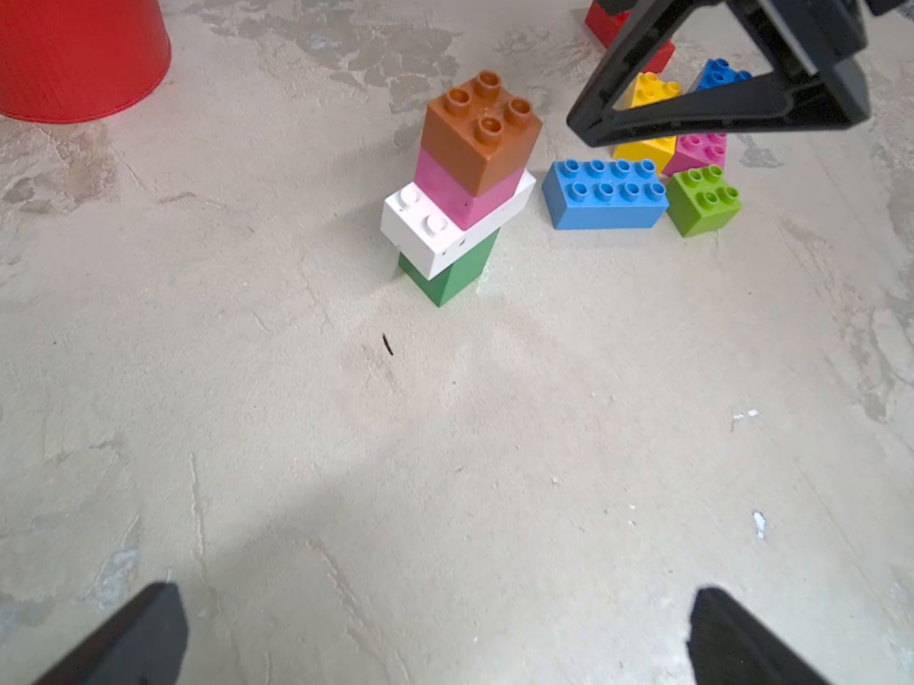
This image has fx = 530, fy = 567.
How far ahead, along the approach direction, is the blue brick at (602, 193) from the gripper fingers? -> 224 mm
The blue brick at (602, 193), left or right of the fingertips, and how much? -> 86 mm right
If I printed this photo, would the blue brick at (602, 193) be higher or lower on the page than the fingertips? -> higher
